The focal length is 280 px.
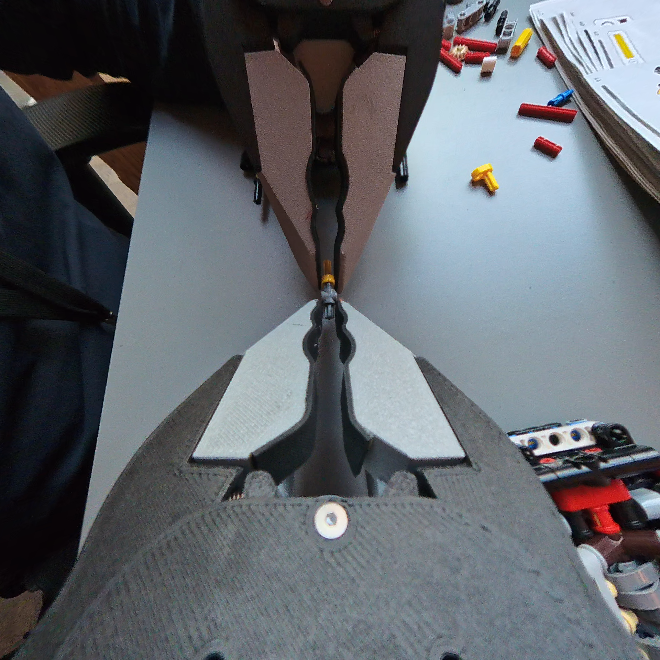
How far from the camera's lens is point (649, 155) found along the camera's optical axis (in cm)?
13.8

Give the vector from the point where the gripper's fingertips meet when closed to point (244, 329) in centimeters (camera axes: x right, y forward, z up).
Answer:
(-5.3, 2.0, -1.3)

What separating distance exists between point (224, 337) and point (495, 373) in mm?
153

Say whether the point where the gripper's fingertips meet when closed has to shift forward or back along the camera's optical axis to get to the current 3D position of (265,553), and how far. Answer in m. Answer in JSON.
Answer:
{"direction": "back", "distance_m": 0.107}

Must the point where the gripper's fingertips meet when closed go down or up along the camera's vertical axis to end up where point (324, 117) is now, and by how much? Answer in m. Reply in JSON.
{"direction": "up", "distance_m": 0.107}

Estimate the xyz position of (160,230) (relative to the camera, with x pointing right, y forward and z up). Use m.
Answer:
(-0.129, 0.212, 0.076)

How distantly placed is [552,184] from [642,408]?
126mm

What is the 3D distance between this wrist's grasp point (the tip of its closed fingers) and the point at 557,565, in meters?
0.125

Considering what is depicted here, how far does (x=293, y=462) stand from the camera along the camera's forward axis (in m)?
0.072

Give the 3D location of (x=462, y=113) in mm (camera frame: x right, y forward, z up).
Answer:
(90, 188, 147)

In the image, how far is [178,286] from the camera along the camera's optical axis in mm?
192

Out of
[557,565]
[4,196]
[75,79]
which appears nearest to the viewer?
[557,565]

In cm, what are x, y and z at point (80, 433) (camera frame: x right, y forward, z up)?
(-17.7, 19.7, -7.4)

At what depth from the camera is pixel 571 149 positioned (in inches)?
6.47

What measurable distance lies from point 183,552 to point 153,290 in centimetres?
19.2

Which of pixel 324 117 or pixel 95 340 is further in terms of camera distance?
pixel 95 340

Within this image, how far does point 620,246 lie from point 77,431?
35.1 centimetres

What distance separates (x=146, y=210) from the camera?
8.71 inches

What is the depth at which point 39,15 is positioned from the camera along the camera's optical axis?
0.204 metres

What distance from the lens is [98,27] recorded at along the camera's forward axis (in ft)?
0.710

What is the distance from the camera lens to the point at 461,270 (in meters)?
0.156

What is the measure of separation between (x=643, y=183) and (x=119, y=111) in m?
0.428

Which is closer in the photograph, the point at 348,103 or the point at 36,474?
the point at 348,103

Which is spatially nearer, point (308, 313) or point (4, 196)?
point (308, 313)

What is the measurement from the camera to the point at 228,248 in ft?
0.637

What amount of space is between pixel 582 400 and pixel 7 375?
0.313m

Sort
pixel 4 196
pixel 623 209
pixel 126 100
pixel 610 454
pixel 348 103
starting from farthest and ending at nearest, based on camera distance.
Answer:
pixel 126 100 > pixel 4 196 > pixel 623 209 > pixel 348 103 > pixel 610 454
